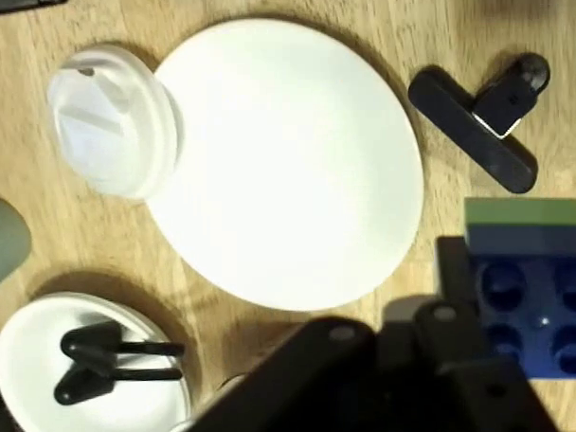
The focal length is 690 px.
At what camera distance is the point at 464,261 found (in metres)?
0.146

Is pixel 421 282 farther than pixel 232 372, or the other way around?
pixel 232 372

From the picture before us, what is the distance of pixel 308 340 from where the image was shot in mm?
119

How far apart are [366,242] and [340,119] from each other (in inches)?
2.88

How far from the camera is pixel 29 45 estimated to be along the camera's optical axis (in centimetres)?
45.2

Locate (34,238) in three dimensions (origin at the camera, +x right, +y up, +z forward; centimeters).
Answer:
(-16.8, -1.5, 50.8)

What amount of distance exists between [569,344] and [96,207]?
0.383m

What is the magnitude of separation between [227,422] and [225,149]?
0.324 metres

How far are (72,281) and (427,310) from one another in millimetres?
422

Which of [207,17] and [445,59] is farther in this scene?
[207,17]

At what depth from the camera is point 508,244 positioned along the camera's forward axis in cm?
15.4

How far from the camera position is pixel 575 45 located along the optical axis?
1.076 ft

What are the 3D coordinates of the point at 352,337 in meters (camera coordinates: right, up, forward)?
(0.011, -0.021, 0.117)

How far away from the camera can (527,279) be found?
0.148 m

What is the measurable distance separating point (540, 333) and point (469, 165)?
0.764 ft

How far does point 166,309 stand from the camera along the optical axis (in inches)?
19.32

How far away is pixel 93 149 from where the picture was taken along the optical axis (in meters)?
0.426

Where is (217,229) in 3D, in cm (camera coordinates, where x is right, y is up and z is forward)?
(-4.2, -0.8, 44.0)

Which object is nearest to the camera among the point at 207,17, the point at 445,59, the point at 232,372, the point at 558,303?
the point at 558,303

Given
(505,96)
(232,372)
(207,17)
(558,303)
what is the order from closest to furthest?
(558,303), (505,96), (207,17), (232,372)

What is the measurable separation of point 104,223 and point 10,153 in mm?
75

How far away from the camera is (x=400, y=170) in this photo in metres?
0.375

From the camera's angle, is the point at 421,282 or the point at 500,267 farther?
the point at 421,282
